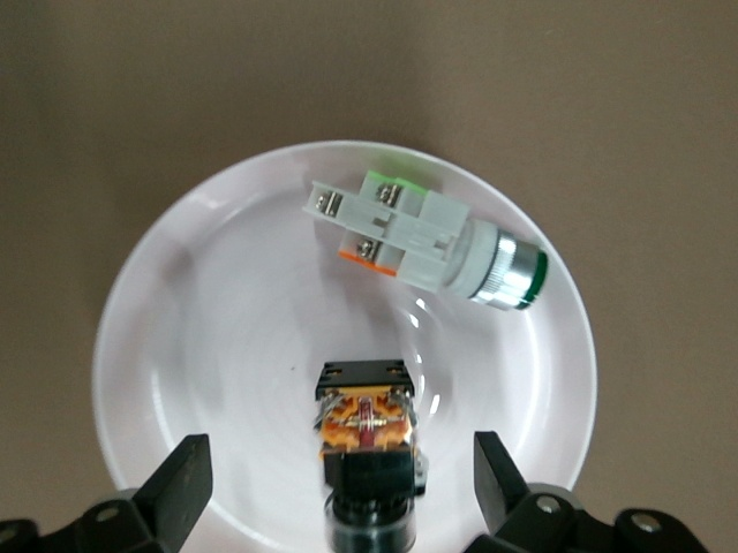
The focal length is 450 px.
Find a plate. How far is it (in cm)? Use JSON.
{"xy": [234, 298], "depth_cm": 17.4}
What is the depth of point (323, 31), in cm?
16.5
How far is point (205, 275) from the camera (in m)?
0.17
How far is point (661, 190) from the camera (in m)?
0.17
